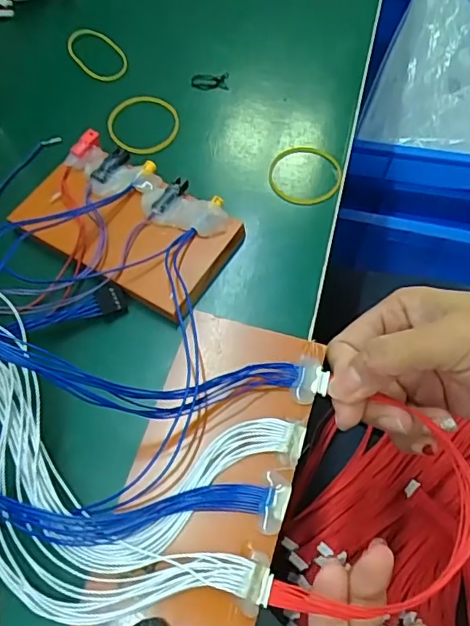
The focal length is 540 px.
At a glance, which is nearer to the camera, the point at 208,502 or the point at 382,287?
the point at 208,502

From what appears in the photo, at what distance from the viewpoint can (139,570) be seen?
0.23m

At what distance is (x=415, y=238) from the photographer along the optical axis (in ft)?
2.23

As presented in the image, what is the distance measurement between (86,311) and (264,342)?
0.320 ft

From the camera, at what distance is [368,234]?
703mm

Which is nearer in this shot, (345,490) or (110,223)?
(110,223)

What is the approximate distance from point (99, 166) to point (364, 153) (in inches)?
17.02

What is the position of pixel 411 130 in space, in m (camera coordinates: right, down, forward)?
(0.238, -0.246, 0.733)

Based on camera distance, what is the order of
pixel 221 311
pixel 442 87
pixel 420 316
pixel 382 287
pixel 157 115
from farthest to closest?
1. pixel 442 87
2. pixel 382 287
3. pixel 157 115
4. pixel 221 311
5. pixel 420 316

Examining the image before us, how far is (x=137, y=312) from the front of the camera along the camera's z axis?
0.31 meters

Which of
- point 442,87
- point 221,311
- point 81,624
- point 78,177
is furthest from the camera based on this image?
point 442,87

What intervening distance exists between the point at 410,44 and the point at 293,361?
24.33 inches

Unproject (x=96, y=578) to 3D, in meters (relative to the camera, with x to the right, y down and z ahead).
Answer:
(-0.059, 0.114, 0.231)

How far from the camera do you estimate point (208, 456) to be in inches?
9.95

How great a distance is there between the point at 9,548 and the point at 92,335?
113 millimetres

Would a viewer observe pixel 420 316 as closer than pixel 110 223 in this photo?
Yes

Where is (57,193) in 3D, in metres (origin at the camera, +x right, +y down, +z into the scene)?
(-0.105, -0.070, 0.326)

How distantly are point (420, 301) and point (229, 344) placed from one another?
0.10m

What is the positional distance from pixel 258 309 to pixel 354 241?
45.8 cm

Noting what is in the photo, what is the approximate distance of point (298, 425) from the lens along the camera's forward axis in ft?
0.84

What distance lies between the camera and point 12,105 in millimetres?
449

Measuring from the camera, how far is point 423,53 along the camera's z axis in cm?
71.6

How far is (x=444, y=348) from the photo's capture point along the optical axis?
239mm
